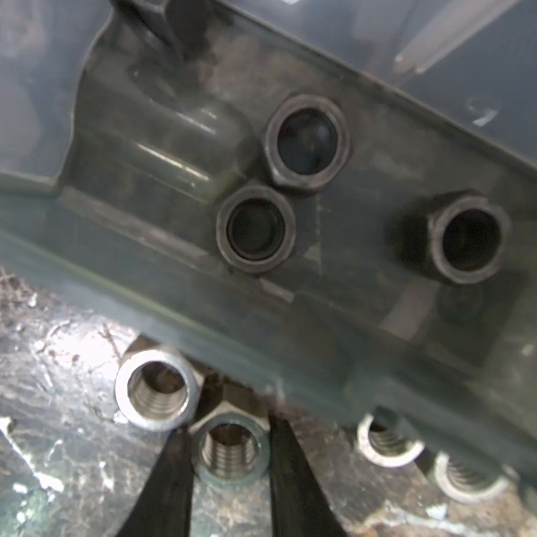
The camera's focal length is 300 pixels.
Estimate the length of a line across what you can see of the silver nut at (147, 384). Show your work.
True size ≈ 2.3 cm
Endpoints: (117, 373), (197, 403)
Apparent size = √((197 − 117)² + (403 − 373)²) = 85 px
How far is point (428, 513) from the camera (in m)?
0.10
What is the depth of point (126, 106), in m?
0.08
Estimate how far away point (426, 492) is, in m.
0.10
